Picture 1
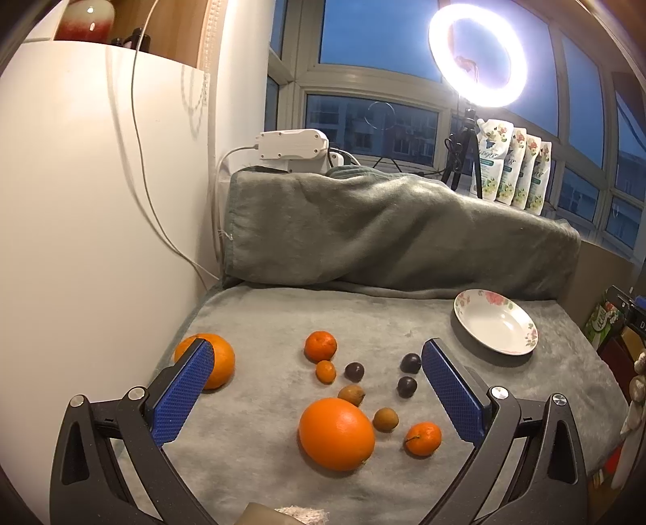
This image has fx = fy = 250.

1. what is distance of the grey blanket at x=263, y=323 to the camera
approx. 35.7cm
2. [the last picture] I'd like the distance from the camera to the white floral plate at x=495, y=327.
approx. 35.2cm
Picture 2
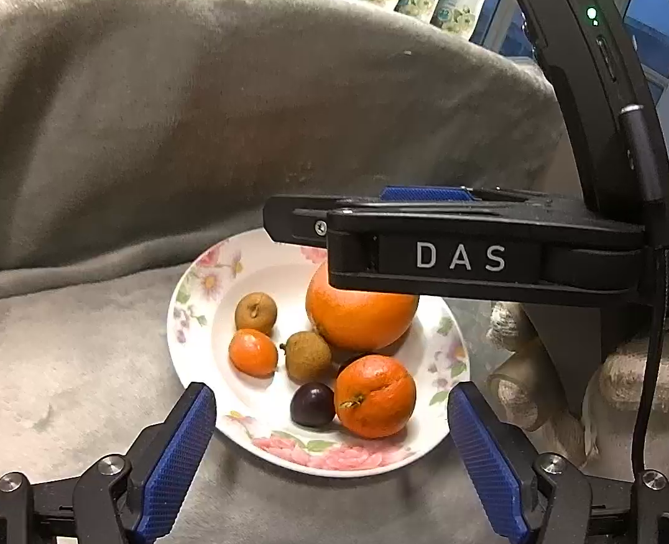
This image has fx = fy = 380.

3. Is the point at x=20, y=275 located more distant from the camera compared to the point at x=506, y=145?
no
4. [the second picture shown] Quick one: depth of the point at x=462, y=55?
approx. 25.8cm
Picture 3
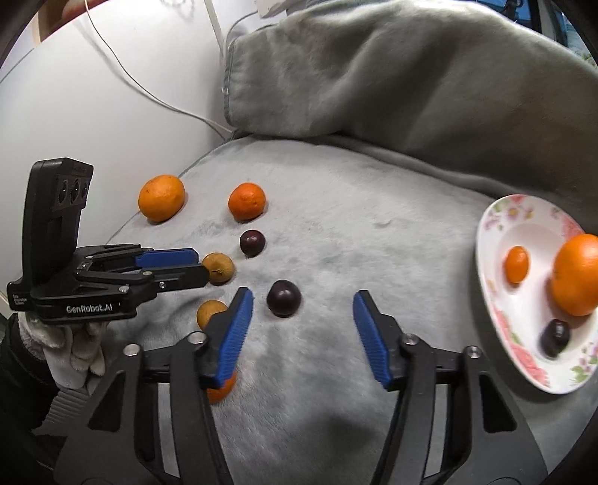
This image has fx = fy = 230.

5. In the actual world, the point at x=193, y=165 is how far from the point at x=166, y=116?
approx. 10.4cm
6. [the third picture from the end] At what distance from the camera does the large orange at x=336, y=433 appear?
approx. 16.6cm
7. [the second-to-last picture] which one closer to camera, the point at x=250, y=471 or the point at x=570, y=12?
the point at x=570, y=12
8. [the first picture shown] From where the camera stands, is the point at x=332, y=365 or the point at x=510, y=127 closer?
the point at x=332, y=365
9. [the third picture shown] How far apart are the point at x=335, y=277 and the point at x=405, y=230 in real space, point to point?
approx. 7.4cm
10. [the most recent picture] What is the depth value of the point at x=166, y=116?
approx. 30.1cm
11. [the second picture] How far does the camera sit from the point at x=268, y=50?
approx. 19.2cm
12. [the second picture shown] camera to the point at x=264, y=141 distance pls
approx. 23.7cm
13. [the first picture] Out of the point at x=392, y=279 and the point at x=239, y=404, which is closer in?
the point at x=239, y=404
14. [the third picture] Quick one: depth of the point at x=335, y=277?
approx. 16.9cm
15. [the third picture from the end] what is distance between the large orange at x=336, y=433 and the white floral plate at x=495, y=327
approx. 35.6cm
